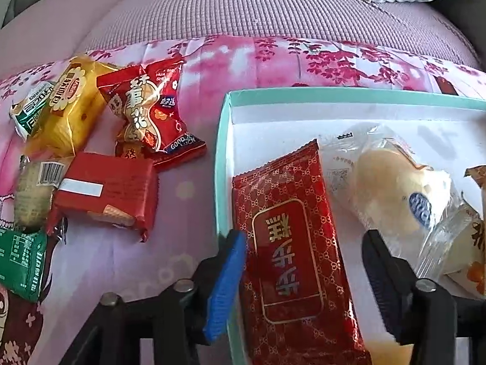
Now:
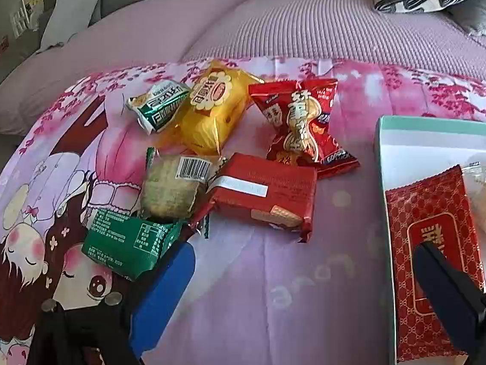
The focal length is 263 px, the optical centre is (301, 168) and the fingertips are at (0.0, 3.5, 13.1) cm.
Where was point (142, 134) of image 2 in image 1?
[20, 142]
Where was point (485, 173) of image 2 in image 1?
[359, 147]
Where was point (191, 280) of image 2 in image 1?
[52, 290]
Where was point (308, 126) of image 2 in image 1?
[149, 113]
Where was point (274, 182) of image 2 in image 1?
[108, 180]
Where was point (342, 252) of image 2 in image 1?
[184, 250]
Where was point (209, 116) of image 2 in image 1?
[62, 116]
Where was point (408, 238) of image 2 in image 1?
[253, 231]
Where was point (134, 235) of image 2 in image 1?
[9, 247]
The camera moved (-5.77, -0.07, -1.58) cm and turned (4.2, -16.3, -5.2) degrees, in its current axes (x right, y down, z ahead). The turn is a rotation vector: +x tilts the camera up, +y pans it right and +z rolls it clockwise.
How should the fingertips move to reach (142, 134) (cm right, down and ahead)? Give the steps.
Match in image 1: (20, 142)
Lens distortion: too large to triangulate
Depth by eye: about 23.4 cm
Right of the camera: about -16.5 cm
Down from the camera: about -3.6 cm
From the fingertips = (right, down, depth) - fingertips = (-16.5, -3.6, 23.4) - (0.0, 3.5, 13.1) = (-16.5, -7.1, 10.3) cm
Between the fingers? no
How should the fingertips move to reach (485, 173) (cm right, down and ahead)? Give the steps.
Match in image 1: (359, 147)
Lens distortion: too large to triangulate
Depth by eye: about 15.5 cm
Right of the camera: about 13.2 cm
Down from the camera: about 0.4 cm
From the fingertips = (right, down, depth) - fingertips = (13.2, 0.4, 15.5) - (0.0, 3.5, 13.1) = (13.2, -3.1, 2.4) cm
Between the fingers? no
